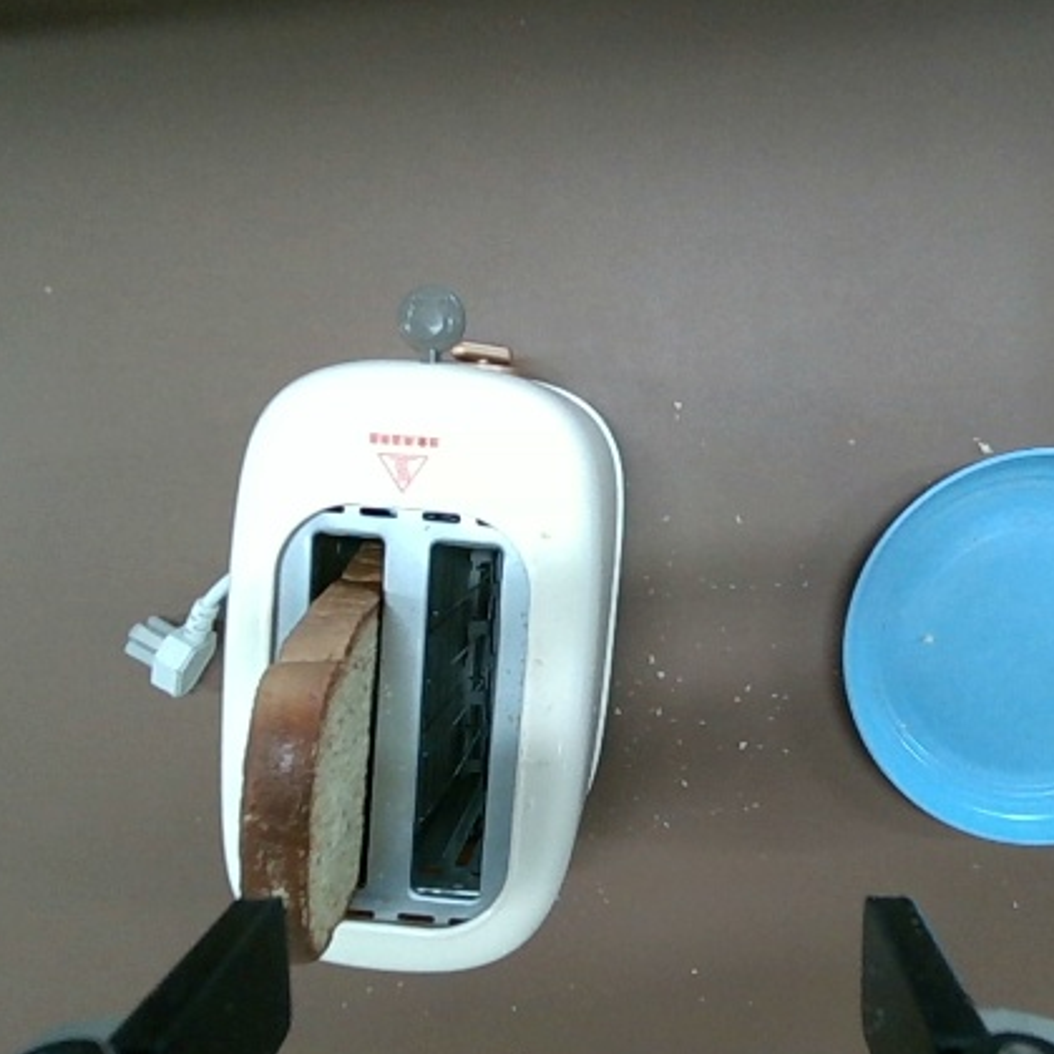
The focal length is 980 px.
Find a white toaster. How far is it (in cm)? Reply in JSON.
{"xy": [476, 469], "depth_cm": 32.9}
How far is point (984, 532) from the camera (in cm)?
48.4
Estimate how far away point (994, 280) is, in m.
0.48
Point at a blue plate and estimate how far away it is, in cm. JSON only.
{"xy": [1047, 632], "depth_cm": 49.0}
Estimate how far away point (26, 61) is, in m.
0.47
